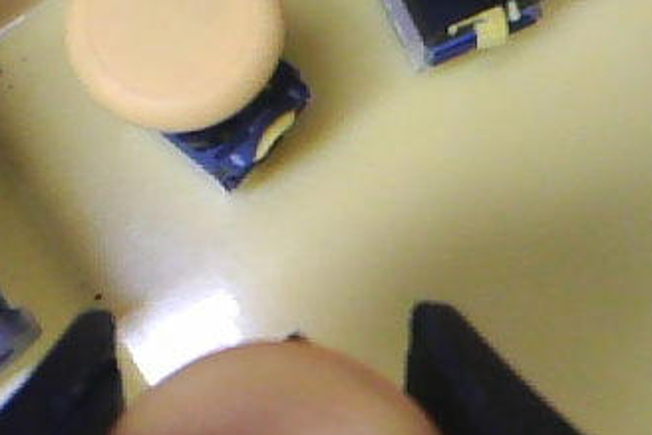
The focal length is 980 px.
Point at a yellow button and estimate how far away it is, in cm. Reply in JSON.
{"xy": [177, 20], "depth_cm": 17.0}
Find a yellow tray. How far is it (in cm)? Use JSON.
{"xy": [651, 191], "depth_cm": 23.6}
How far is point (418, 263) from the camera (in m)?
0.24
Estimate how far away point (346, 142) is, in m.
0.24
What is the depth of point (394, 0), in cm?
23.5
